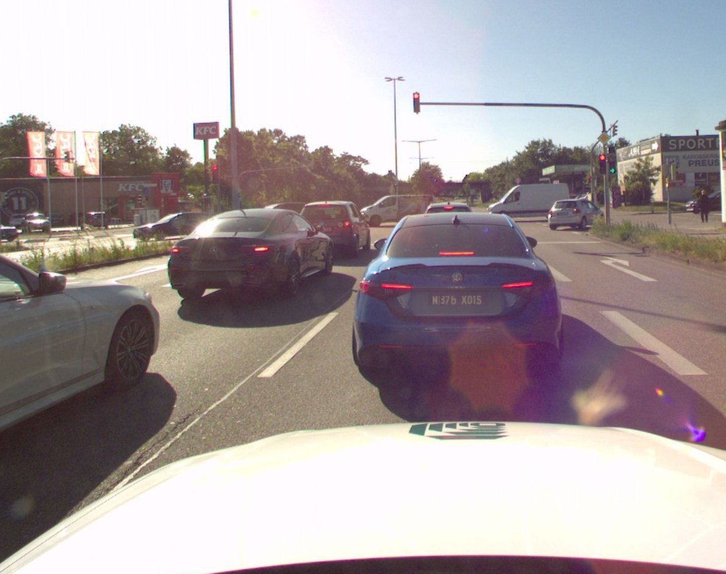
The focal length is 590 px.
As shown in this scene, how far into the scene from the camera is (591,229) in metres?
24.5

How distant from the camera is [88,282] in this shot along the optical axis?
4.98 meters

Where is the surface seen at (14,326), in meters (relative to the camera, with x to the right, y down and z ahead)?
(-2.12, 0.21, 4.11)

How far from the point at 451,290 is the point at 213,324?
4.27 metres

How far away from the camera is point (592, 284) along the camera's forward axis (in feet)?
33.1

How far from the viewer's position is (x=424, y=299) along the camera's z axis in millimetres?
4630

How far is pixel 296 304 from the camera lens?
9211 mm

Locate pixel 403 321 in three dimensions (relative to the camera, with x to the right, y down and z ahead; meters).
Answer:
(0.35, 0.25, 4.75)

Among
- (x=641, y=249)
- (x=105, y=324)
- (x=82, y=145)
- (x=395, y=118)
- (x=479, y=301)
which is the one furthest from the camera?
(x=395, y=118)

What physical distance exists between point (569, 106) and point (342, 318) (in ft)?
62.4

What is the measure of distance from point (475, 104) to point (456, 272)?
67.7 ft

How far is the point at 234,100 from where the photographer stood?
86.2ft

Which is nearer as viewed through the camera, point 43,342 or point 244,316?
point 43,342

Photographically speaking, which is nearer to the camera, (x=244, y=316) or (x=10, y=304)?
(x=10, y=304)

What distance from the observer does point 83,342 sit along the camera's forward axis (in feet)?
15.6

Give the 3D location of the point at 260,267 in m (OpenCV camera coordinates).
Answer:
(-1.46, -0.32, 9.18)

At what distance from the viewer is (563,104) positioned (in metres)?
22.9

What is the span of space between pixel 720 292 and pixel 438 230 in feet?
20.9

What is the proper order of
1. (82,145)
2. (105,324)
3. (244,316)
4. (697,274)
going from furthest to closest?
(82,145) → (697,274) → (244,316) → (105,324)

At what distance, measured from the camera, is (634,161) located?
58744mm

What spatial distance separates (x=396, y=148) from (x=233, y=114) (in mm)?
35898

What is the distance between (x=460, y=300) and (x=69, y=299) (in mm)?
2854

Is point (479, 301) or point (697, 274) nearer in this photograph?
point (479, 301)
